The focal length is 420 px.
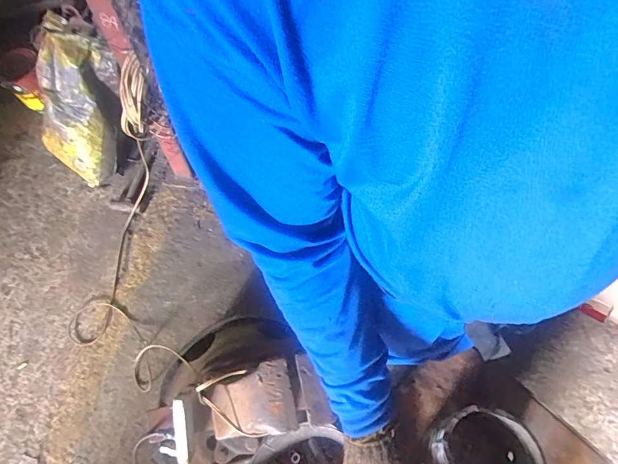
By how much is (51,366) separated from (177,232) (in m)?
0.625

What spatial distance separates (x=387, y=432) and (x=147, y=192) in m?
1.418

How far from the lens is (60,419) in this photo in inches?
50.30

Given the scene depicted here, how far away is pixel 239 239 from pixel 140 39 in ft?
2.575

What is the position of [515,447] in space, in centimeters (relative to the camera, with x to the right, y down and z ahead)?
(44.5, 46.9, 92.1)

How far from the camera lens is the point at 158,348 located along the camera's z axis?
1.340m

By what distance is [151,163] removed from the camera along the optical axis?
5.188ft

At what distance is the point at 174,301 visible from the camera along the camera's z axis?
144.2cm

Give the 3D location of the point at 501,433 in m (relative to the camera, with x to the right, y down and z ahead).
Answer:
(0.427, 0.451, 0.945)

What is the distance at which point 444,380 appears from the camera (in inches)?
41.26

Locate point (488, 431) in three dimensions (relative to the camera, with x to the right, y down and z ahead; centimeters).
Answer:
(40.1, 45.1, 95.3)

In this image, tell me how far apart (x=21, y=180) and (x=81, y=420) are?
3.732 ft

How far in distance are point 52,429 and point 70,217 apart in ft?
2.654

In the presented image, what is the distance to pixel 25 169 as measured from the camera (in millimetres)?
1834

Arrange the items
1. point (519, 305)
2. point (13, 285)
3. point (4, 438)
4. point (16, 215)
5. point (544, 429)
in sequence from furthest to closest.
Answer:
point (16, 215), point (13, 285), point (4, 438), point (544, 429), point (519, 305)

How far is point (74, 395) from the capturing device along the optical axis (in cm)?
131.1

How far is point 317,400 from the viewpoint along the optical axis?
0.733 metres

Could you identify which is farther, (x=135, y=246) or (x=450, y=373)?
(x=135, y=246)

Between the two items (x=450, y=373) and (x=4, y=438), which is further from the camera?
(x=4, y=438)

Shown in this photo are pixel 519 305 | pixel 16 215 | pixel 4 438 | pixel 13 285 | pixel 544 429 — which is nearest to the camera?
pixel 519 305

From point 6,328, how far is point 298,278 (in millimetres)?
1510

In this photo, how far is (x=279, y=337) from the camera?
4.009 ft
